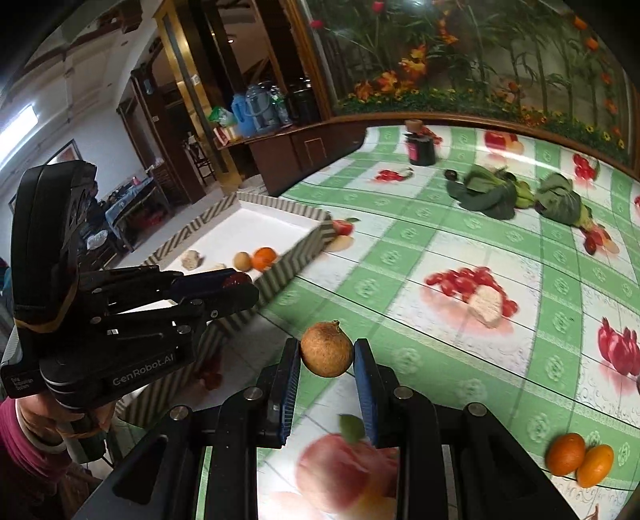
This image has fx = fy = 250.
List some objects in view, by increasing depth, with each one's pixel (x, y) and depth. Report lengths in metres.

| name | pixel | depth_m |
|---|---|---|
| green leafy vegetable | [351, 427] | 0.152 |
| striped cardboard box | [141, 407] | 0.169 |
| orange fruit | [263, 258] | 0.279 |
| blue plastic jug | [260, 107] | 1.236 |
| blue plastic jug | [246, 127] | 1.433 |

